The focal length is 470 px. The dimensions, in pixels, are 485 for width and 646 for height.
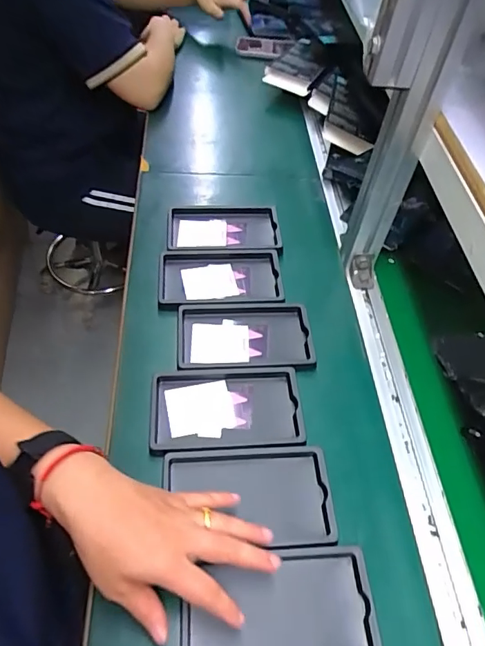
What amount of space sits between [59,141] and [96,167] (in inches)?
3.35

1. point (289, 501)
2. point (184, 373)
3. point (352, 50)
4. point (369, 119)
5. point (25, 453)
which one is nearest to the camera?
point (25, 453)

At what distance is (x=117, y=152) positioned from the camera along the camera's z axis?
0.938 metres

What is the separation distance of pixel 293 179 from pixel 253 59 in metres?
0.419

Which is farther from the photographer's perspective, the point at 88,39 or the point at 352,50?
the point at 352,50

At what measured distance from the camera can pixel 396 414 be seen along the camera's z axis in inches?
20.96

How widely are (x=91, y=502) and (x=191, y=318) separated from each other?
0.892ft

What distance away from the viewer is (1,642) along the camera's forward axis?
0.260 meters

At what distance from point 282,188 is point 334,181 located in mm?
85

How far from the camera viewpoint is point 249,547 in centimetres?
37.4

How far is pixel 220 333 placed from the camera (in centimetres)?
56.9

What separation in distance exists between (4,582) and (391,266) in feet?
1.913

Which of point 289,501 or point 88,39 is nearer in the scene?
point 289,501

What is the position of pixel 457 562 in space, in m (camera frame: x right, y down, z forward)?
(0.201, 0.224, 0.439)

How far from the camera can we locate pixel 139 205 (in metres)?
0.697

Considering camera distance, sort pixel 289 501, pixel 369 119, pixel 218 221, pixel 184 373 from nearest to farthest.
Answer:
pixel 289 501 → pixel 184 373 → pixel 218 221 → pixel 369 119

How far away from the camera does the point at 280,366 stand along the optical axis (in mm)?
536

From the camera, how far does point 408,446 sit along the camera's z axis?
0.509 m

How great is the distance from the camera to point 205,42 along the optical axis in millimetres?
1078

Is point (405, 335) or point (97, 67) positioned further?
point (97, 67)

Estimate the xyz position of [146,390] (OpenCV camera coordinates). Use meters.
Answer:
(-0.106, 0.074, 0.517)

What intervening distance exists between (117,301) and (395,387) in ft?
3.436

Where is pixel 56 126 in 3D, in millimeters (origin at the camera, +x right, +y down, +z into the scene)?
(-369, -390, 931)
